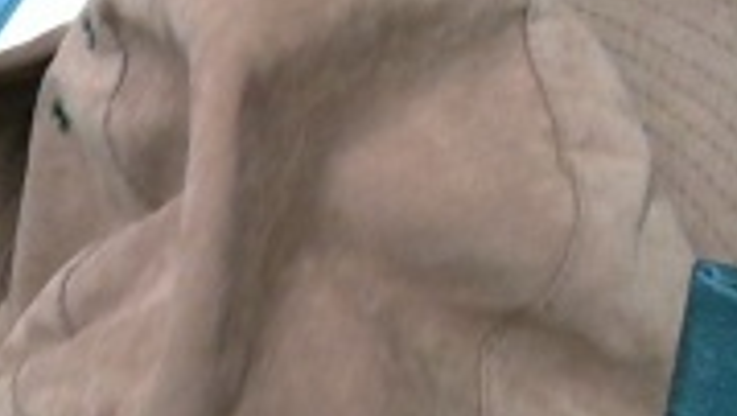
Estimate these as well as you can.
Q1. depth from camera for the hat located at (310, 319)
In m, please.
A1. 0.141 m

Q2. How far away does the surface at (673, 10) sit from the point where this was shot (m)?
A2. 0.267 m

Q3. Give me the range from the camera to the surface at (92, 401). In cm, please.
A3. 14.2 cm

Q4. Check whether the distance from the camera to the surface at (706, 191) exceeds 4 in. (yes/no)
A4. Yes

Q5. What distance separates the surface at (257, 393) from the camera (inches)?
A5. 4.9 in

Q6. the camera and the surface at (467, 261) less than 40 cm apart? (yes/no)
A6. Yes

